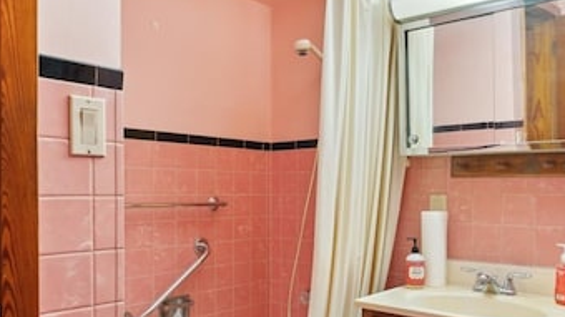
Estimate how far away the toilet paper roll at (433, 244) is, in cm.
196.8
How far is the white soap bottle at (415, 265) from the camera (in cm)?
196.0
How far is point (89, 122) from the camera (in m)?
1.09
